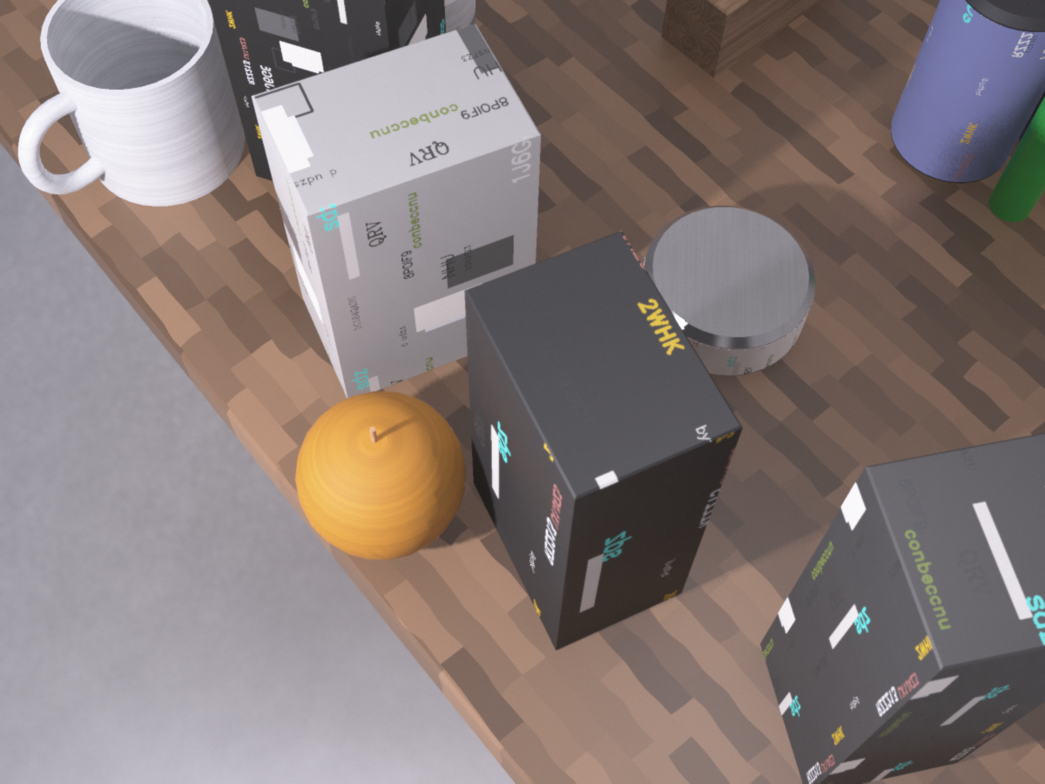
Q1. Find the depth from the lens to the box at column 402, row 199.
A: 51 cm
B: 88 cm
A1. A: 51 cm

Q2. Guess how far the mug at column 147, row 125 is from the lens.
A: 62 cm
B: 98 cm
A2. A: 62 cm

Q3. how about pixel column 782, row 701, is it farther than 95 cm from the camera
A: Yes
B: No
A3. B: No

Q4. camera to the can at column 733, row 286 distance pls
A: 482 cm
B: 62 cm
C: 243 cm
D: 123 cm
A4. B: 62 cm

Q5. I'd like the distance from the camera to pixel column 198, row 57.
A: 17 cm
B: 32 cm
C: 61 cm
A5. C: 61 cm

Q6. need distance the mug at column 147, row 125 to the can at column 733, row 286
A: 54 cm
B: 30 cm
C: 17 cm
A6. B: 30 cm

